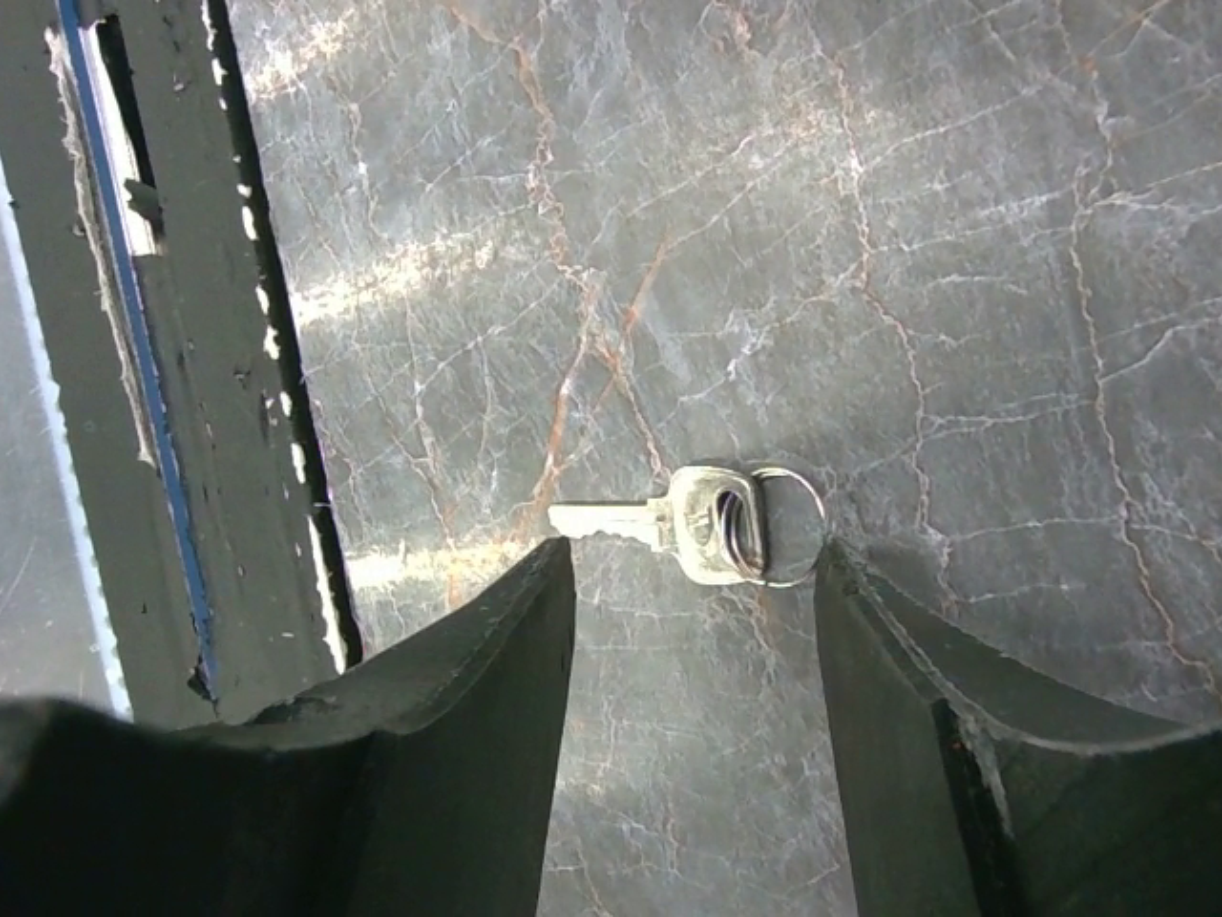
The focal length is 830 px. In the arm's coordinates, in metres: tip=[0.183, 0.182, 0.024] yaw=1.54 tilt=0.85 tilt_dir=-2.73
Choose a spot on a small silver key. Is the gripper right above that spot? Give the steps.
Small silver key: pixel (680, 520)
Going straight down, the gripper lands at: (734, 533)
Offset right in the picture ≈ -0.012 m
Offset up in the picture ≈ 0.002 m
Picture right, in the arm's axes = (cos(yaw), sin(yaw)) = (cos(1.54), sin(1.54)) = (0.031, 1.000)
Picture up, in the arm's axes = (-sin(yaw), cos(yaw)) = (-1.000, 0.031)
Move = offset right · picture right + offset up · picture up = -0.012 · (0.031, 1.000) + 0.002 · (-1.000, 0.031) = (-0.002, -0.012) m
New position = tip + move = (0.183, 0.182) + (-0.002, -0.012) = (0.181, 0.170) m
Distance to move = √((-0.002)² + (-0.012)²) = 0.012 m
Lined up (within 0.02 m)? 0.012 < 0.02, so yes
